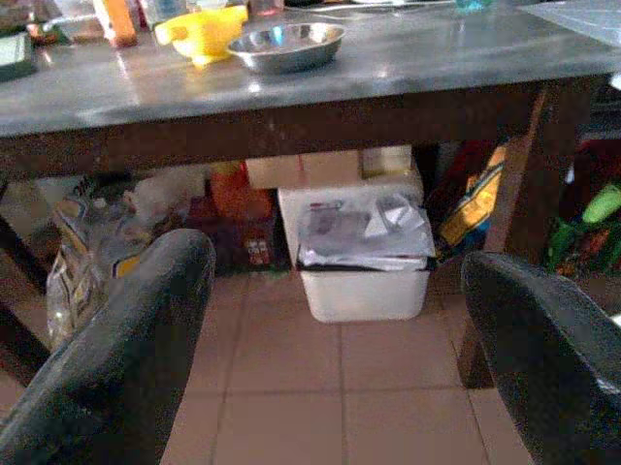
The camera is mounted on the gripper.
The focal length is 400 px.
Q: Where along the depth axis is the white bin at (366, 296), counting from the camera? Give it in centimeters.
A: roughly 99.1 centimeters
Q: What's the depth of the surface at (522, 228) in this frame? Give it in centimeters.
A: roughly 58.9 centimeters
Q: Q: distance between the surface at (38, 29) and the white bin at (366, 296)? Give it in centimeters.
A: roughly 96.7 centimeters
